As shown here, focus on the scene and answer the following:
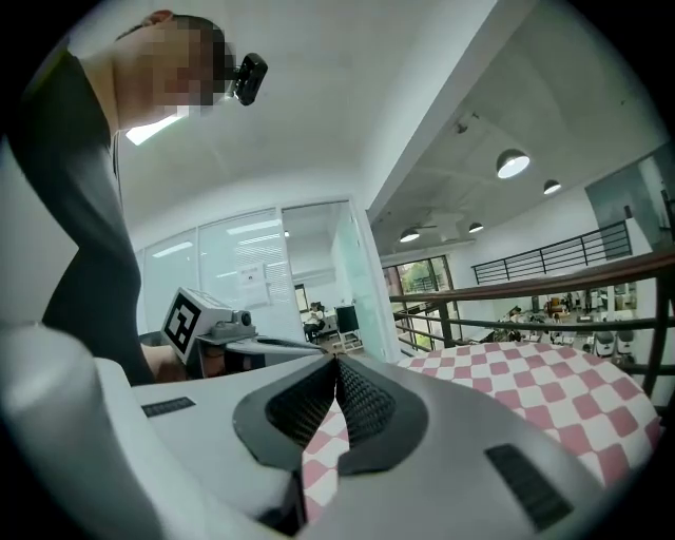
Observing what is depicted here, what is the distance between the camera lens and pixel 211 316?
14.8cm

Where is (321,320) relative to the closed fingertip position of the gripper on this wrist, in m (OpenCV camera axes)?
(-0.439, 1.214, 4.084)

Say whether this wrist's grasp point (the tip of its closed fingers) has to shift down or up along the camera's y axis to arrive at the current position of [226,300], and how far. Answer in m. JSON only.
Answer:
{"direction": "down", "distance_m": 0.238}

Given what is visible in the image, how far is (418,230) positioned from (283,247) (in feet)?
11.923

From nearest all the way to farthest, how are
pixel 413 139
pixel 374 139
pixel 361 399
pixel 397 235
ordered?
pixel 361 399 < pixel 413 139 < pixel 374 139 < pixel 397 235

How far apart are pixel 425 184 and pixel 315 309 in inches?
175.93

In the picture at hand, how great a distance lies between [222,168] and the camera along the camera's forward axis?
67.20 inches

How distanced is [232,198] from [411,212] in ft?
15.197

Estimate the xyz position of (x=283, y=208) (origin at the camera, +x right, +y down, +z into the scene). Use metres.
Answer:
(-0.657, -0.790, 1.777)

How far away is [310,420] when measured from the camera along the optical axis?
7.3cm

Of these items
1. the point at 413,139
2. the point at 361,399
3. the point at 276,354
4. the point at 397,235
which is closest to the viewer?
the point at 361,399

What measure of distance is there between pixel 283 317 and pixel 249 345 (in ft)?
5.155

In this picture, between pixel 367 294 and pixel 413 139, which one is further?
pixel 367 294

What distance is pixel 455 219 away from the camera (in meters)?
3.997

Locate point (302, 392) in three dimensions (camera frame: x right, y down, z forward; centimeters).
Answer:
(-1.9, 6.3, 7.1)

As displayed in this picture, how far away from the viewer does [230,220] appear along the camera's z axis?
164.4cm

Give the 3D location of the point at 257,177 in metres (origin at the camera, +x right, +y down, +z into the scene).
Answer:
(-1.061, -1.278, 1.789)

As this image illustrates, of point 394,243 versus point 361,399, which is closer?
point 361,399

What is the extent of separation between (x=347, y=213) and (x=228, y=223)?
1.520 m

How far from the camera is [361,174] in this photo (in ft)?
6.375

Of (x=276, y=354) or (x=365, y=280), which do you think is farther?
(x=365, y=280)

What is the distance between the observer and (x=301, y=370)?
0.081 metres

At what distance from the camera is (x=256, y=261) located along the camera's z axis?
163.6cm

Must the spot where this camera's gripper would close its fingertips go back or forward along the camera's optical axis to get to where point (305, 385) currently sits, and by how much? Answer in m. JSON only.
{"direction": "back", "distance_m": 0.033}

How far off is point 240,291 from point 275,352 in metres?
1.737

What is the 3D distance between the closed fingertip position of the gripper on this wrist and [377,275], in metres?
1.773

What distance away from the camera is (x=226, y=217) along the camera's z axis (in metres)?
1.614
